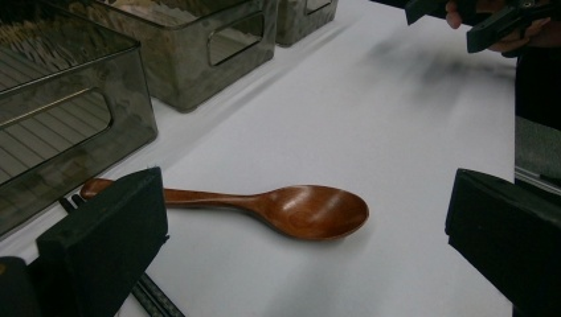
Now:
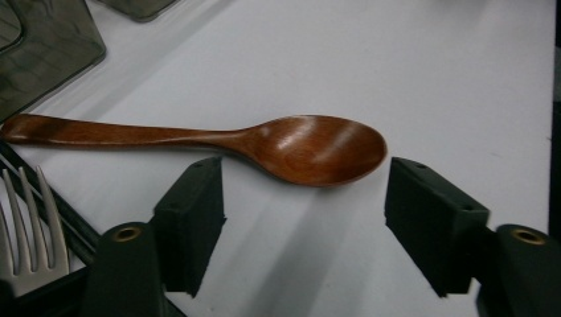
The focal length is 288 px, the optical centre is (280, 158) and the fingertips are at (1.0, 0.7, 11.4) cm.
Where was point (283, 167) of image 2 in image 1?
[287, 224]
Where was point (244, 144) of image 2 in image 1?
[257, 206]
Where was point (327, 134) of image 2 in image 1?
[322, 200]
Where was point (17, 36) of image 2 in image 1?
[105, 127]
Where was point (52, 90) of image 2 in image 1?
[117, 161]
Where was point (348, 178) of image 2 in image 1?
[338, 234]
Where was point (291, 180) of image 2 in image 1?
[293, 234]
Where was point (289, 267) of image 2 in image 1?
[289, 305]
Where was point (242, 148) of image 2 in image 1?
[256, 209]
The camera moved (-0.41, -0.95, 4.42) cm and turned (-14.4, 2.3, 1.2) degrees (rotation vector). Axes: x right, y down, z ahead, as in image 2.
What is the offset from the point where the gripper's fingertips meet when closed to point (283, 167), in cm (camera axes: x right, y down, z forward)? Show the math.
Same point in image 1: (287, 224)
Lens distortion: small, but there's too little parallax to triangulate reliably
Estimated depth ≈ 14.6 cm
Right of the camera = (x - centre x) * depth / focal length = (283 - 280) * 14.6 / 288 = 0.2 cm
Down from the camera = (y - centre y) * depth / focal length = (167 - 158) * 14.6 / 288 = 0.5 cm
From the fingertips = (right, down, depth) - fingertips = (0.2, 0.5, 14.6) - (1.0, 0.7, 11.4) = (-0.8, -0.2, 3.2) cm
Between the fingers? no
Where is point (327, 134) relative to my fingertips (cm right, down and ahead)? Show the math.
Same point in image 1: (322, 200)
Lens distortion: small
Without the rotation = (322, 200) rotated by (14.4, -2.3, -1.2) degrees = (310, 126)
Parallax in x = 310 - 327 = -17 px
Pixels from centre = 310 - 280 = 30 px
Depth = (focal length * move right - pixels from centre * move ahead) / parallax = (288 * (-0.41) - 30 * 4.42) / (-17) = (-118.08 - 132.6) / (-17) = -250.68 / (-17) = 14.7 cm
Right of the camera = (x - centre x) * depth / focal length = (327 - 280) * 14.7 / 288 = 2.4 cm
Down from the camera = (y - centre y) * depth / focal length = (134 - 158) * 14.7 / 288 = -1.2 cm
From the fingertips = (right, down, depth) - fingertips = (2.4, -1.2, 14.7) - (1.0, 0.7, 11.4) = (1.4, -1.9, 3.3) cm
Between the fingers? no
